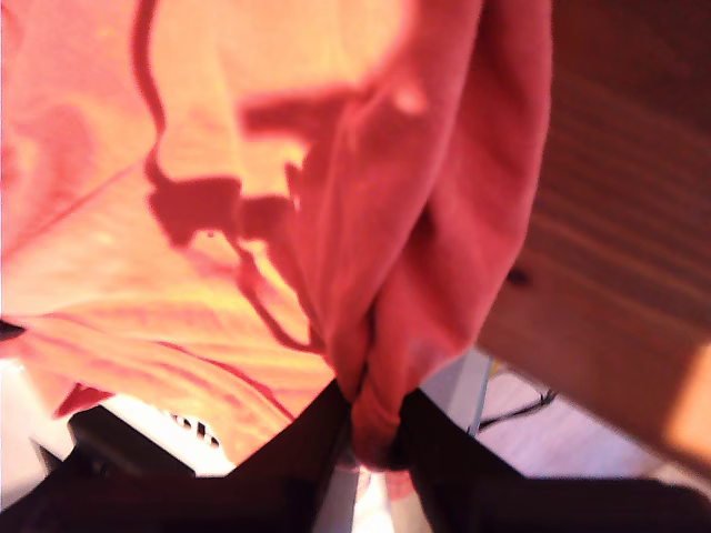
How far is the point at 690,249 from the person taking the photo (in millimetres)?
110

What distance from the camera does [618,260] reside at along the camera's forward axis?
12.0 cm

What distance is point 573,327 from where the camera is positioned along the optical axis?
137mm

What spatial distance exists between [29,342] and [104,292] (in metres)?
0.04

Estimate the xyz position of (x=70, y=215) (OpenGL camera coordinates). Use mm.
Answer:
(-89, 15, -155)

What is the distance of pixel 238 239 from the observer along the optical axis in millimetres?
149

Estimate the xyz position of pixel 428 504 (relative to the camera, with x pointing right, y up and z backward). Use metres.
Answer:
(0.010, -0.036, -0.076)

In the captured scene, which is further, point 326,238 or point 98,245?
point 98,245

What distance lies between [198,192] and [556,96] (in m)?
0.10

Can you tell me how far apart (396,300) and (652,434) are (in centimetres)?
9.8

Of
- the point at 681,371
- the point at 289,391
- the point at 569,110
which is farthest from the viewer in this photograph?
the point at 289,391

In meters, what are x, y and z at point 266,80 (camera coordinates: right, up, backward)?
(-0.022, 0.043, -0.116)

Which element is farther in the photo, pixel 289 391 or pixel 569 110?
pixel 289 391

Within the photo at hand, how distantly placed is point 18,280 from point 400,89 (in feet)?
0.46

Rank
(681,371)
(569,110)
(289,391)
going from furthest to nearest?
(289,391)
(681,371)
(569,110)

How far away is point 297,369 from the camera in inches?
6.24

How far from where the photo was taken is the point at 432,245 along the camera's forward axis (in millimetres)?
106

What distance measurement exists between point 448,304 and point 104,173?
108 mm

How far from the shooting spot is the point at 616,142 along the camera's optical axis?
0.10 meters

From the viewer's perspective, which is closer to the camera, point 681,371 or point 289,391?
point 681,371

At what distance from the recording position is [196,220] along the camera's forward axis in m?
0.15

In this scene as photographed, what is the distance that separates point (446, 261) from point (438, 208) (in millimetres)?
11

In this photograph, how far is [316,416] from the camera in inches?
3.84
